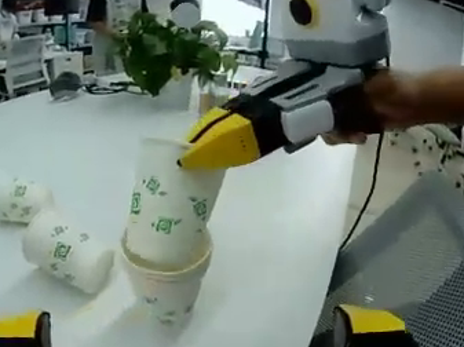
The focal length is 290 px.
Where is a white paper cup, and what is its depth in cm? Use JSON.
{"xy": [171, 293], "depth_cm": 21.1}
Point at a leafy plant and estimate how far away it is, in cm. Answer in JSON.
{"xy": [159, 50], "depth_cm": 72.8}
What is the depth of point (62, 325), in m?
0.24
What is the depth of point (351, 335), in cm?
7.6
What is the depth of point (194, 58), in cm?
79.1
